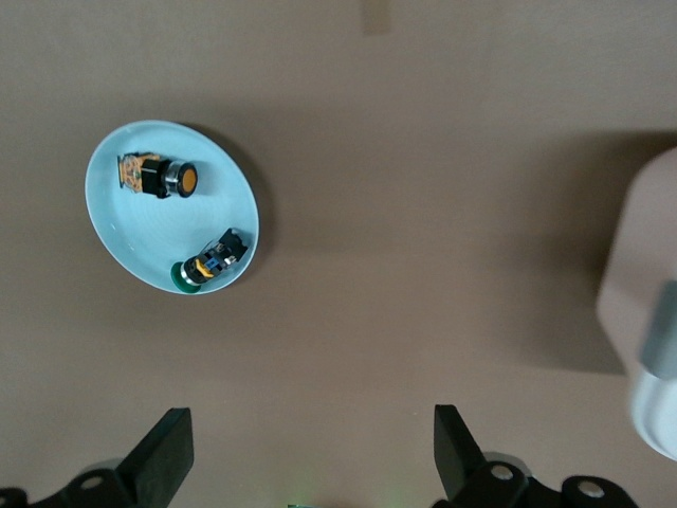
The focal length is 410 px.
best vertical move in the frame to get away from the orange switch at (160, 177): down
The correct sideways move for the gripper to line up with the pale blue dish at (117, 221) is to the left.
In image coordinates, the gripper lies on the following side of the orange switch at (160, 177): right.
Gripper direction (vertical, image) to get away from the pale blue dish at (117, 221): down.
